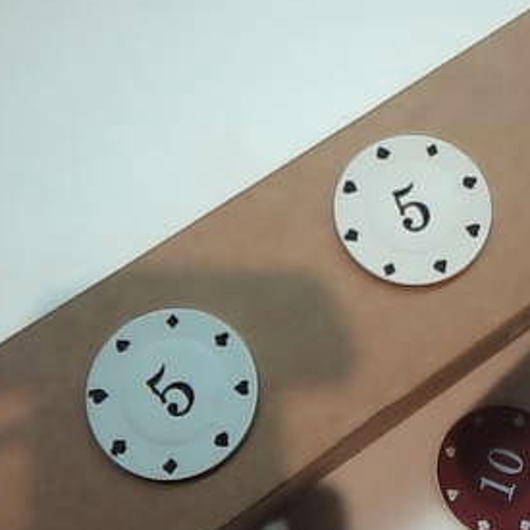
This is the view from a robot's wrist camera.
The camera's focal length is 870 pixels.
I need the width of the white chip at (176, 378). About 38 mm
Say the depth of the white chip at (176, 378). About 199 mm
